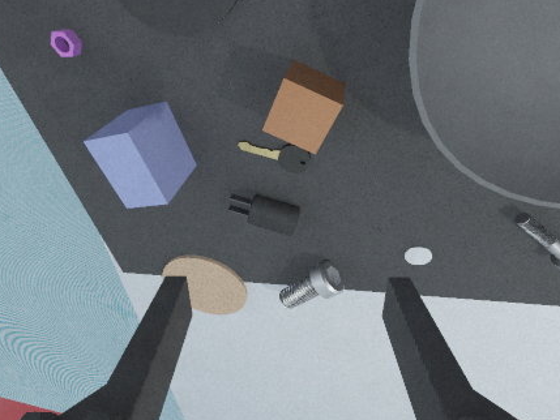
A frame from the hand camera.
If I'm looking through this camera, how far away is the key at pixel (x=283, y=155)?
approximately 239 millimeters
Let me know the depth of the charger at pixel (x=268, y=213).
approximately 259 millimeters
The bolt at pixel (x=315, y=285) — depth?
approximately 292 millimeters
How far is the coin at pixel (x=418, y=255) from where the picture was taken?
approximately 280 millimeters
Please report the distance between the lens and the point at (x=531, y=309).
approximately 299 millimeters
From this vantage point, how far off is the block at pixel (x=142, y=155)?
approximately 207 millimeters
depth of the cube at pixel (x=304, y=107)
approximately 178 millimeters
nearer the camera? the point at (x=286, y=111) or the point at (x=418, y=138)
the point at (x=286, y=111)
